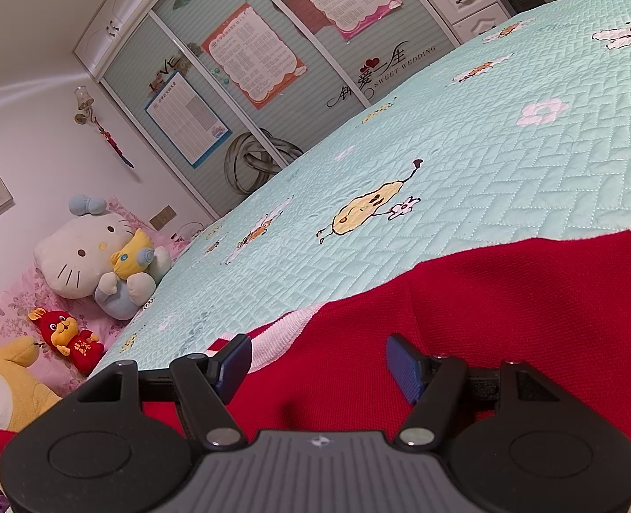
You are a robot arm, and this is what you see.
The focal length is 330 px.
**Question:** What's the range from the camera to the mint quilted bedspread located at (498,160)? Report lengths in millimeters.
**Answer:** 223

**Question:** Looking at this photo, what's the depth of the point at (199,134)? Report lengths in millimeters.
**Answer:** 2103

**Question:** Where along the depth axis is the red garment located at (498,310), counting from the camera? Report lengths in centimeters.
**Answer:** 10

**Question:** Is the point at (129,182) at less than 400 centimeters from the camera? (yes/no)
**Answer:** Yes

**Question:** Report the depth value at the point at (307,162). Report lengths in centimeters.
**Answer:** 87

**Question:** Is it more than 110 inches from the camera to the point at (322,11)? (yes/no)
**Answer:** No

